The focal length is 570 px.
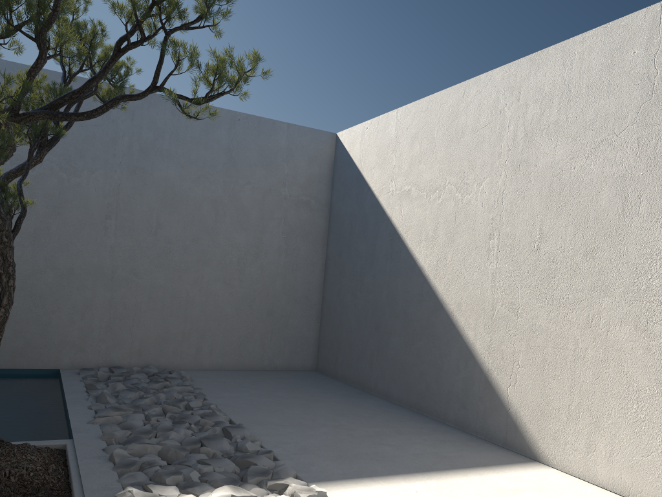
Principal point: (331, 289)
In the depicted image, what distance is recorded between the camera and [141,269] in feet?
18.7

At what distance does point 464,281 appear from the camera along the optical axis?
14.7 feet

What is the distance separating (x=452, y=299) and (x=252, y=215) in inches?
102

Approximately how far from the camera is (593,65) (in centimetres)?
354

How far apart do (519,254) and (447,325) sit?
914 millimetres

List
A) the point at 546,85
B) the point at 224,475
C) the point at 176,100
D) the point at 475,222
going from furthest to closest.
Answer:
the point at 475,222
the point at 546,85
the point at 224,475
the point at 176,100

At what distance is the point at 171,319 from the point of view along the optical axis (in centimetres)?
586

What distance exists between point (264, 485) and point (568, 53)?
3254 mm

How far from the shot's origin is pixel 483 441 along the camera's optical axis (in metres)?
4.09

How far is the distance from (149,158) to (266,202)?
4.23ft

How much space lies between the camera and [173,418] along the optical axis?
13.0 feet

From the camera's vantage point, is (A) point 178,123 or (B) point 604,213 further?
(A) point 178,123

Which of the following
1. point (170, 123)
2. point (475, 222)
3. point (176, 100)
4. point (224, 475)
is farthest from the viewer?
point (170, 123)

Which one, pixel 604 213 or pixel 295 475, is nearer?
pixel 295 475

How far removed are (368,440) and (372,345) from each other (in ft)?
5.90

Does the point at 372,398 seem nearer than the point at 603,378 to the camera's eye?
No

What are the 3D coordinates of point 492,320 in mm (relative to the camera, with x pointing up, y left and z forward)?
(-218, -1179, 4163)

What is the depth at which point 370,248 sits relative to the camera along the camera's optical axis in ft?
18.9

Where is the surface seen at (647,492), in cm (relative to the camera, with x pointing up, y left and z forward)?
(-108, -169, 305)

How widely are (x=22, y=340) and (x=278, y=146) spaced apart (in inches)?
127

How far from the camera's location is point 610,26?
3.46 m

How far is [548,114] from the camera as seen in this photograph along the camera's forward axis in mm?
3836

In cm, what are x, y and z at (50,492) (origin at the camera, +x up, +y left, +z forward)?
(-91, 126, 257)
